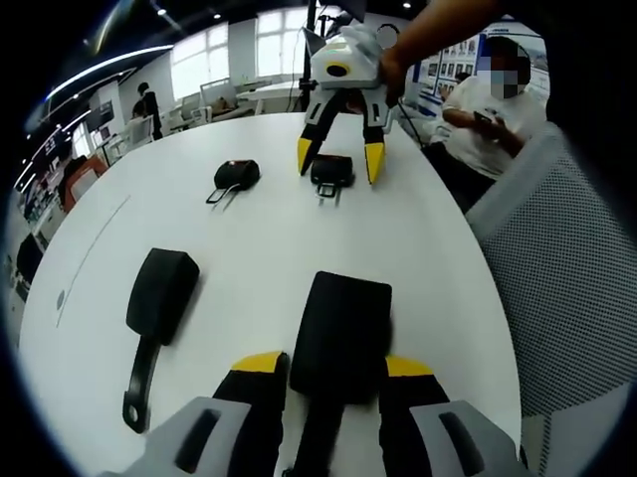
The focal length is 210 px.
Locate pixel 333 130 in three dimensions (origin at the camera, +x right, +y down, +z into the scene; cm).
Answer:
(1.1, -28.7, 41.7)

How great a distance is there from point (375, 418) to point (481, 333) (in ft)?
0.354

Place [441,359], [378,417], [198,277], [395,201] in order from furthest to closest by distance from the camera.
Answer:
1. [395,201]
2. [198,277]
3. [441,359]
4. [378,417]

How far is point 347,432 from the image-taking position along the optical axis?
9.3 centimetres

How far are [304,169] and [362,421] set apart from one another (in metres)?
0.277

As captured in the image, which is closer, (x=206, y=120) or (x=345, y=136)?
(x=345, y=136)

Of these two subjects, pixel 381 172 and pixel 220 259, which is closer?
pixel 220 259

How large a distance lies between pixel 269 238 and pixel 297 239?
0.027 m

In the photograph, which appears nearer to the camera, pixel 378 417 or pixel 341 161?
pixel 378 417

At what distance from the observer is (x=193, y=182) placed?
26.4cm

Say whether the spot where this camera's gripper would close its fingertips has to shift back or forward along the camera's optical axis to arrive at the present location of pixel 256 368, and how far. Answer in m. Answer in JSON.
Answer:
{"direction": "back", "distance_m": 0.029}

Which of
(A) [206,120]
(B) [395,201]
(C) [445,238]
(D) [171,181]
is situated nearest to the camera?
(C) [445,238]

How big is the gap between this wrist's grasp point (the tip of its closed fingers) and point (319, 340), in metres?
0.019

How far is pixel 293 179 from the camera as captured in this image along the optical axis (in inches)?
10.27

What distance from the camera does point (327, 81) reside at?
0.195 m

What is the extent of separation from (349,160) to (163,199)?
276mm

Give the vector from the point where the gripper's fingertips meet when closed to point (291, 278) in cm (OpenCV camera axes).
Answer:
(-3.3, -4.2, 4.7)

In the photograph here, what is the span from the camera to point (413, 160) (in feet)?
1.083

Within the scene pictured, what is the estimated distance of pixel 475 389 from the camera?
0.341 ft

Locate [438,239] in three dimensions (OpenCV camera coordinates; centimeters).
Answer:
(11.3, -1.8, 19.8)

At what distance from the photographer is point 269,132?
41.1cm

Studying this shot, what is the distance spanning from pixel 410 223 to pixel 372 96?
0.168 m

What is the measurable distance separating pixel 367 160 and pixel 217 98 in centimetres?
363.1

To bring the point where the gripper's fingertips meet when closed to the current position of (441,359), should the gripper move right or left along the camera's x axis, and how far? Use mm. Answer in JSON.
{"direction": "right", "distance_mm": 76}

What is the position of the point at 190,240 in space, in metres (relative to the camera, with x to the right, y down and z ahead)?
(-0.143, -0.018, 0.185)

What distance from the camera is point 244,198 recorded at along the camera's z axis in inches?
9.15

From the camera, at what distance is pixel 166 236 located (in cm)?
19.0
